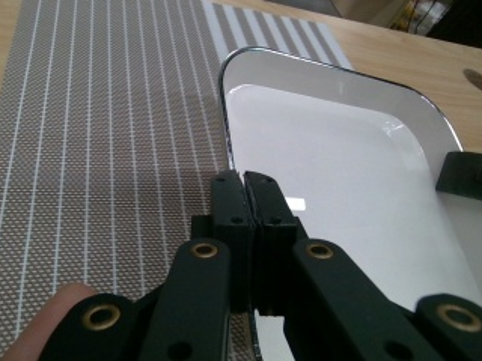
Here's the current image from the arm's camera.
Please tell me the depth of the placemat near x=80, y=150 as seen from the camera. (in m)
0.178

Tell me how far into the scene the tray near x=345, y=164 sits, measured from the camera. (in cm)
20.5

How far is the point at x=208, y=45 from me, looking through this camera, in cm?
27.7

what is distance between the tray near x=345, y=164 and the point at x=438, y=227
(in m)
0.066

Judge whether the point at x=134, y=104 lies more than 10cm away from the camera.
Yes.

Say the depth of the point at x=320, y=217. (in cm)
18.3

